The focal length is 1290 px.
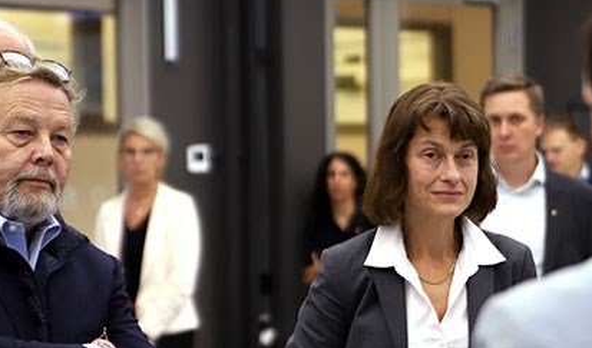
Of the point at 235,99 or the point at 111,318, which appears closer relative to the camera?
the point at 111,318

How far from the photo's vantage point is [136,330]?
2.63 meters

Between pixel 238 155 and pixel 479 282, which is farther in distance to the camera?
pixel 238 155

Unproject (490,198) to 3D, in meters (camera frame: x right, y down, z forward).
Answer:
(0.45, 0.06, 2.98)

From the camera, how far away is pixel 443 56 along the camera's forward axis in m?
7.96

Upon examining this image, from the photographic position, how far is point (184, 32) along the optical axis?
6.75m

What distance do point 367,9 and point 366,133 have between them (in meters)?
0.73

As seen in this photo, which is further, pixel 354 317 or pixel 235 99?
pixel 235 99

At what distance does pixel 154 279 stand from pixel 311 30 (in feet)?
5.73

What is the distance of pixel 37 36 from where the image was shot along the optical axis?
6643 millimetres

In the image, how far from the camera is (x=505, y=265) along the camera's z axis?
2.78m

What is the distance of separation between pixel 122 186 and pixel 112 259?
412 cm

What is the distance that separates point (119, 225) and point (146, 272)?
291mm

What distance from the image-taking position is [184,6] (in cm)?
676

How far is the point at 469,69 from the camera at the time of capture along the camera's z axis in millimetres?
8061

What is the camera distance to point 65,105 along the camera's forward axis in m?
2.60

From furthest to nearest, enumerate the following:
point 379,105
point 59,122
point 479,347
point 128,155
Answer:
point 379,105
point 128,155
point 59,122
point 479,347

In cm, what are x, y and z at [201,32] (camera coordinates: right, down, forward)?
(-49, -74, 680)

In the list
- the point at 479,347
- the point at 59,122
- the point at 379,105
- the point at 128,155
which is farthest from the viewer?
the point at 379,105

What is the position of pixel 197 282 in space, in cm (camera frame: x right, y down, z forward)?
(-51, 56, 669)

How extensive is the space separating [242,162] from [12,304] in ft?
14.4

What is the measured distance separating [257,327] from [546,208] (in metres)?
2.61

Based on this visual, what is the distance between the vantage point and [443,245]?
2.84 meters
